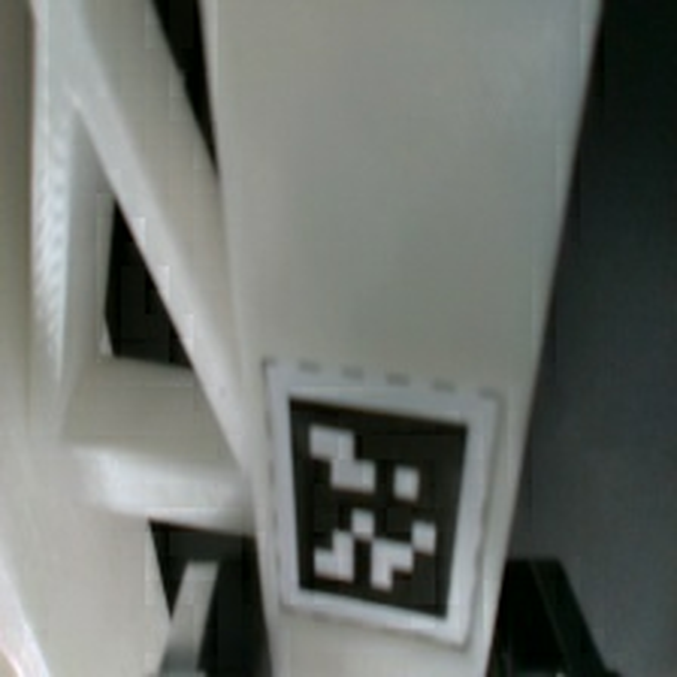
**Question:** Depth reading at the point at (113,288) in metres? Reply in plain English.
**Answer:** Estimated at 0.101m.

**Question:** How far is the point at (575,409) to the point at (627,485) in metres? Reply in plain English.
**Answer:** Just about 0.014m.

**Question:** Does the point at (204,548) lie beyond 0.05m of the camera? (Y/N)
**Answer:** Y

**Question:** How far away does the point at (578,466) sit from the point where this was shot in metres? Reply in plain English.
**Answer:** The depth is 0.088m.

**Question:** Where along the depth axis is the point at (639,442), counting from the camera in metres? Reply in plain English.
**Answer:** I'd estimate 0.084m.

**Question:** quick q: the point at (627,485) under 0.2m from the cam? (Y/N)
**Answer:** Y

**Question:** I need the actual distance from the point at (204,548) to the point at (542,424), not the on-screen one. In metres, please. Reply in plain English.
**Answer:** Estimated: 0.073m.

